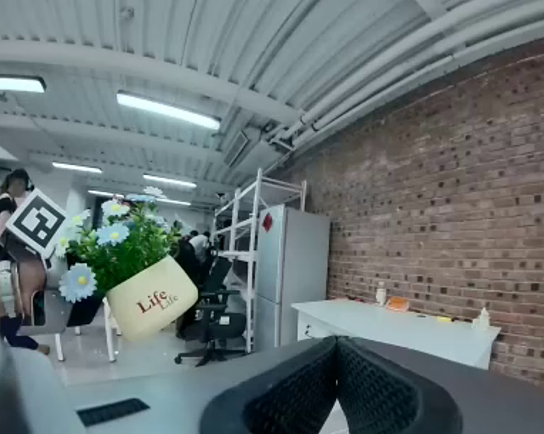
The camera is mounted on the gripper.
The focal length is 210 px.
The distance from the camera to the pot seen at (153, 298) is 10.7 in.
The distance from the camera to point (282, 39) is 65.6 in.
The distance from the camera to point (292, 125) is 92.3 in.
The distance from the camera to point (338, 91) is 65.6 in.
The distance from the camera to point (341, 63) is 69.1 in.
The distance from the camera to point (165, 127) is 135.9 in.
